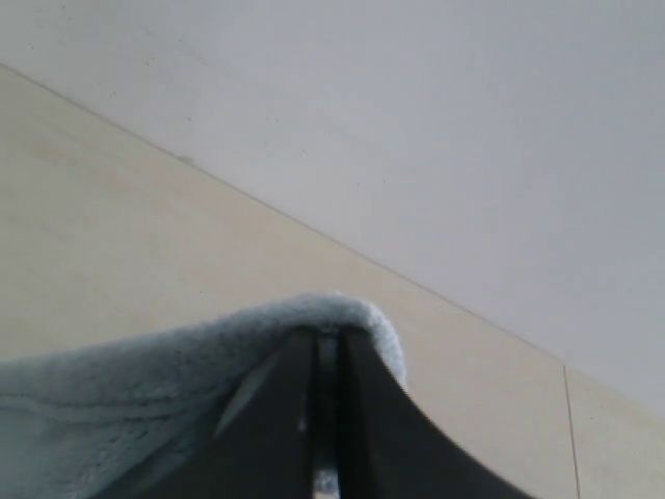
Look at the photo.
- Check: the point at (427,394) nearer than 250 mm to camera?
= No.
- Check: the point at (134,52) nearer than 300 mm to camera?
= No.
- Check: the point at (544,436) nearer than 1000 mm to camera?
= Yes.
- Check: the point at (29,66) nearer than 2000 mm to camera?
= Yes.
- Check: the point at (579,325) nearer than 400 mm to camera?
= No.
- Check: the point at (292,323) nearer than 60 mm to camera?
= No.
